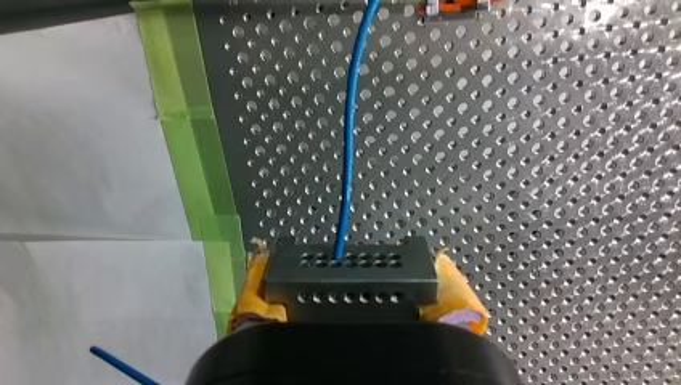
If I drew a straight line from pixel 648,111 to pixel 331,209, how long would it be?
(A) 50.0 cm (B) 27.7 cm (C) 90.3 cm
Answer: B
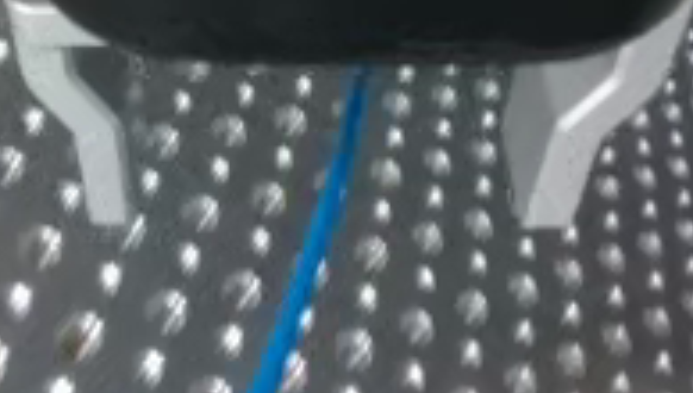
If I drew a straight line from pixel 548,291 to pixel 248,151, how long would it be?
(A) 4.0 cm (B) 8.7 cm (C) 1.8 cm
Answer: B
